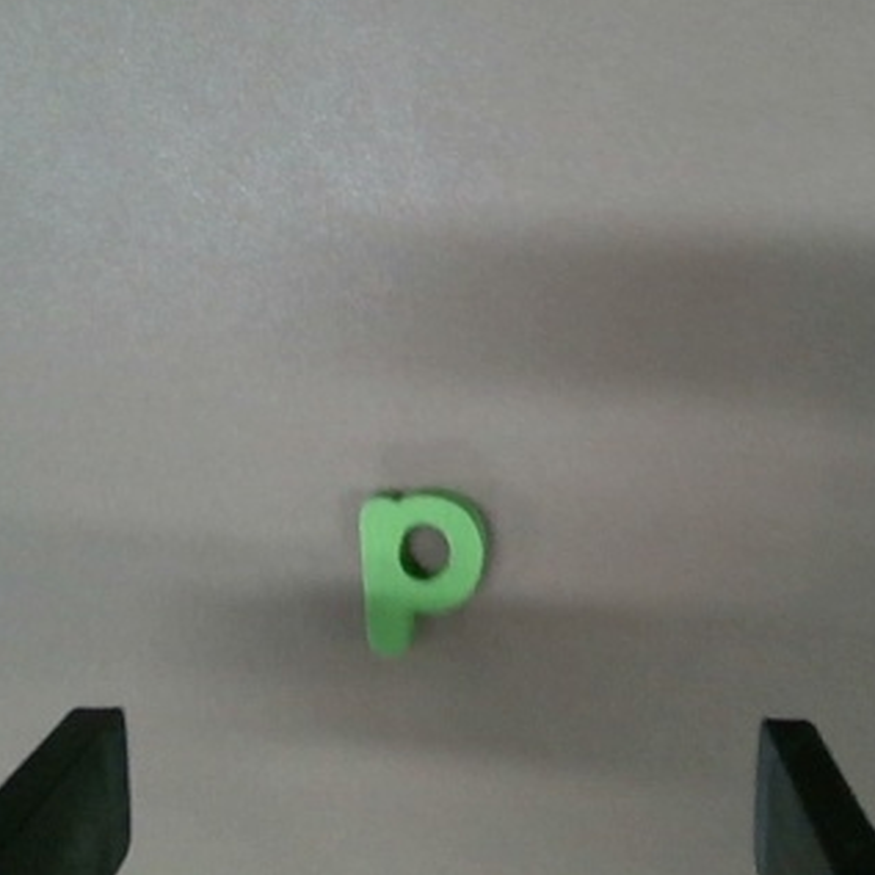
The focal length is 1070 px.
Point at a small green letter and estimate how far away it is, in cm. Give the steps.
Location: (401, 589)
Edge pixels: (365, 577), (483, 567)
Size in pixels = sqrt((483 - 365)^2 + (577 - 567)^2) = 118 px
Physical size ≈ 2.5 cm
Distance = focal length * physical size / size in pixels = 1070 * 2.5 / 118 = 22.7 cm
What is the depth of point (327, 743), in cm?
23.2
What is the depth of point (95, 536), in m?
0.229
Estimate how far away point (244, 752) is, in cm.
23.3
